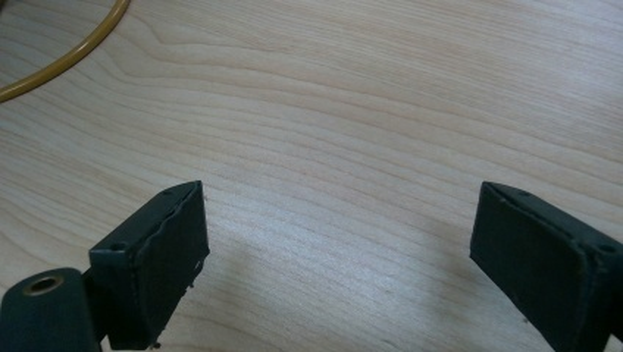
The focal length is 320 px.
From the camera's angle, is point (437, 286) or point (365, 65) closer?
point (437, 286)

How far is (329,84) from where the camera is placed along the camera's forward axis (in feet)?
0.50

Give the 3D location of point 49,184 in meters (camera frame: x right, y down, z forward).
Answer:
(-0.115, 0.004, 0.139)

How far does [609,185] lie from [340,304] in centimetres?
11.4

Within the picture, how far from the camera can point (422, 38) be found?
16.4cm

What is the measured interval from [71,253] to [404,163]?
138 millimetres

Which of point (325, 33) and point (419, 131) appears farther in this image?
point (325, 33)

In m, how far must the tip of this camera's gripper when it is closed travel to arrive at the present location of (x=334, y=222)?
0.02

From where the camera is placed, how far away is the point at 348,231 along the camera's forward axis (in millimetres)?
123

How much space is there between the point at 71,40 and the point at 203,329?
0.17 m

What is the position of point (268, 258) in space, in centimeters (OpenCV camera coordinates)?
(-1.6, 3.1, 12.0)

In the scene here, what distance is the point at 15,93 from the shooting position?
16.1 centimetres

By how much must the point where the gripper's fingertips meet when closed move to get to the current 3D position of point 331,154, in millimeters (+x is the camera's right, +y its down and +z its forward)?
(0, -16, 24)

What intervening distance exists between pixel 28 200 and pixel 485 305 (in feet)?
0.61

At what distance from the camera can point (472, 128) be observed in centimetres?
13.8

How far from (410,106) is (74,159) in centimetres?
15.5

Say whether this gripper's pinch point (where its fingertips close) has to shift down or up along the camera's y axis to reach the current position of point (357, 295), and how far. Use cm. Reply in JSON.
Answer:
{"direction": "down", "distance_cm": 3.6}

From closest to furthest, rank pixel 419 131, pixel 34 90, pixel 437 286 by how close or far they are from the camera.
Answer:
pixel 437 286, pixel 419 131, pixel 34 90

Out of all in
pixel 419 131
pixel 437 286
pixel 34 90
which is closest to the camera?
pixel 437 286

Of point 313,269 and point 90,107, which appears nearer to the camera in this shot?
point 313,269

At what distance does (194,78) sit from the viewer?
16.1cm

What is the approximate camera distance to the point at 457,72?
0.15 metres

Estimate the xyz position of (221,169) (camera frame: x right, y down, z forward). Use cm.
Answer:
(-3.9, -0.3, 13.7)

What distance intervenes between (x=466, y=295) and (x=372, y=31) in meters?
0.13

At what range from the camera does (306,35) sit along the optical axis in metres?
0.17

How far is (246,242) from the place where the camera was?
4.84 inches

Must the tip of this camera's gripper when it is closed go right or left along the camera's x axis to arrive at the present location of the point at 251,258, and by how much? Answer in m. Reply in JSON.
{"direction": "left", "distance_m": 0.031}
